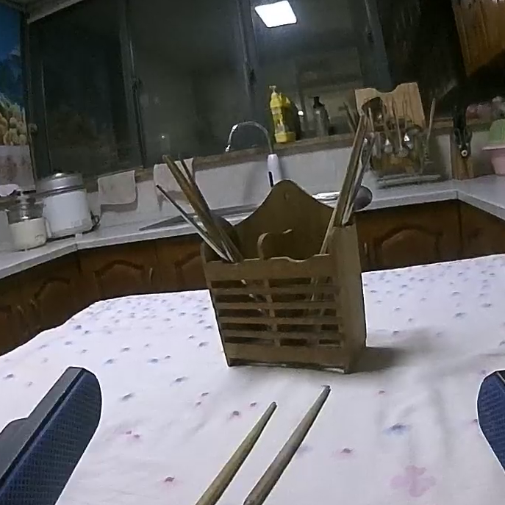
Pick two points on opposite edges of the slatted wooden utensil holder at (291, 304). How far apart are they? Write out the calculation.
True span ≈ 18.7 cm
Opposite edges: (275, 187), (291, 365)
Span in pixels = √((291 - 275)² + (365 - 187)²) = 179 px
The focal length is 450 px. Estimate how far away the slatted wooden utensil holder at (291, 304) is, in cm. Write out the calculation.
Depth = focal length × true span / span in pixels = 450 × 18.7 / 179 = 47.0 cm
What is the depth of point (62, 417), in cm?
8.5
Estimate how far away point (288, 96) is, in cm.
213.2
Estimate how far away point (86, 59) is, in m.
2.29
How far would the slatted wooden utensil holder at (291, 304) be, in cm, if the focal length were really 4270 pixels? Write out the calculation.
Depth = focal length × true span / span in pixels = 4270 × 18.7 / 179 = 446.1 cm
